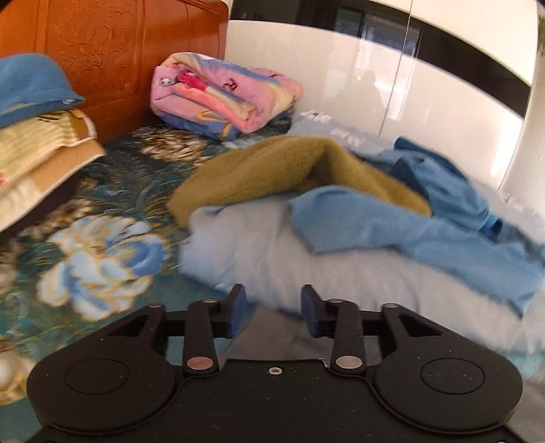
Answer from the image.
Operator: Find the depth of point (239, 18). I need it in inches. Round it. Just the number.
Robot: 46
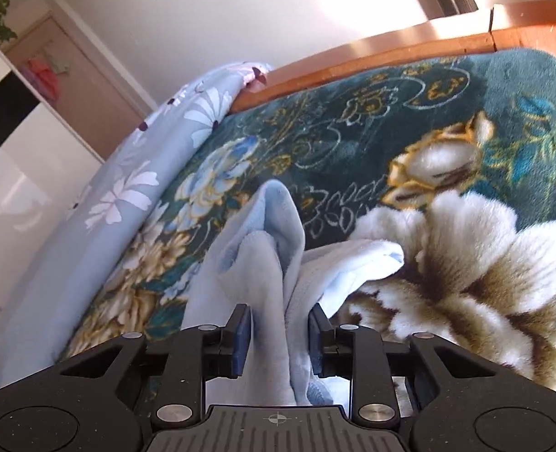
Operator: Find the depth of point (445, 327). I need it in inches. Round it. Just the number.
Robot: 7
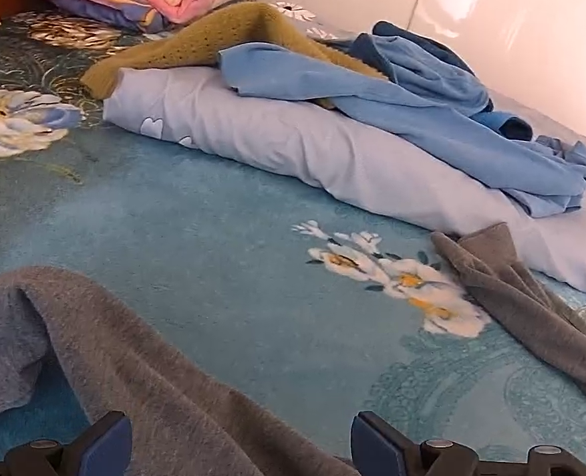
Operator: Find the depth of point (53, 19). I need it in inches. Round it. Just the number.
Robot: 35
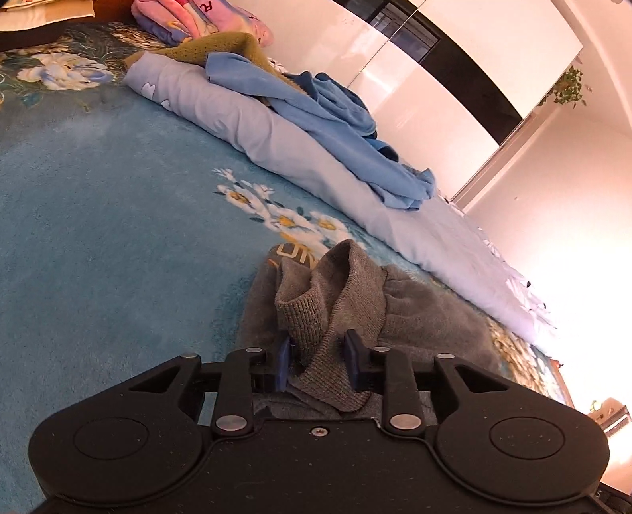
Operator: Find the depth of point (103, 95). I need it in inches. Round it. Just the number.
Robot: 12
